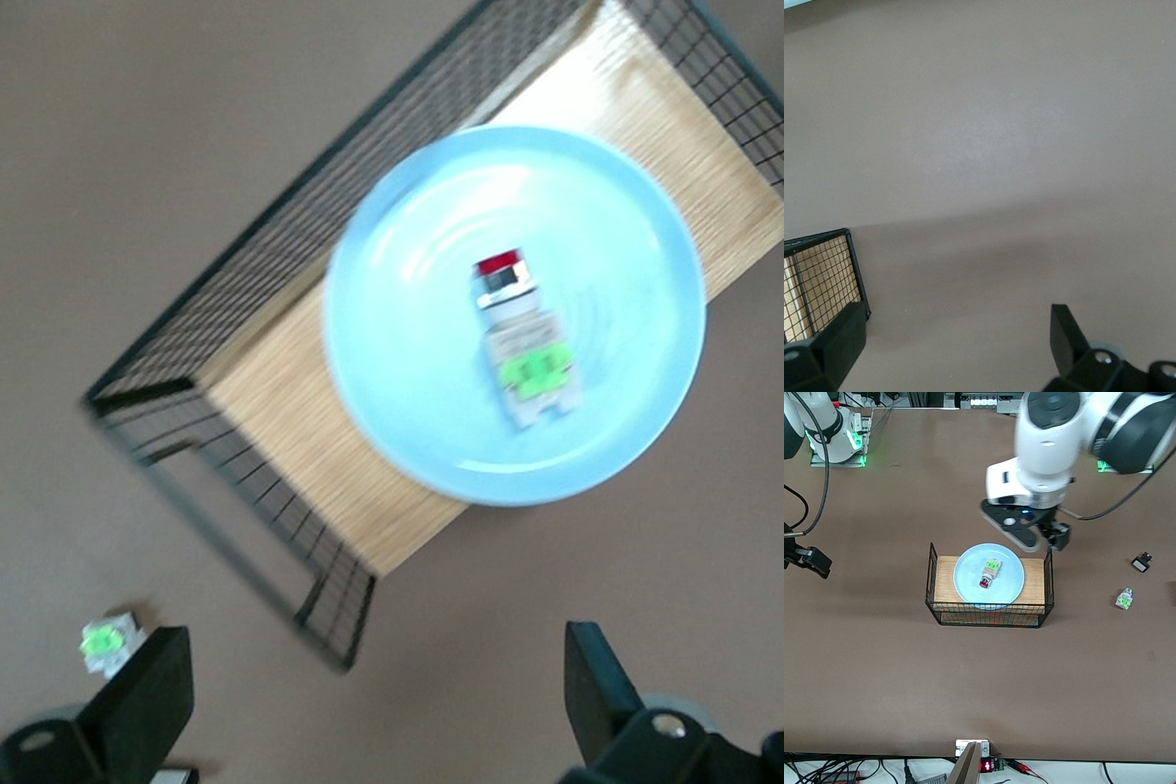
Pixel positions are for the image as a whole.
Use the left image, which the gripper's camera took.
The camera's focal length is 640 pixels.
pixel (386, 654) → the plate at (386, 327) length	32.5 cm
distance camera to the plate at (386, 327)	32.7 cm
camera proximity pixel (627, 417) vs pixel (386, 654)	pixel (627, 417)
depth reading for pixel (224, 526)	52.7 cm
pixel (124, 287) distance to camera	50.8 cm
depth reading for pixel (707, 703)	51.0 cm
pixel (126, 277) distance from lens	50.6 cm
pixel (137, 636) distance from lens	53.7 cm
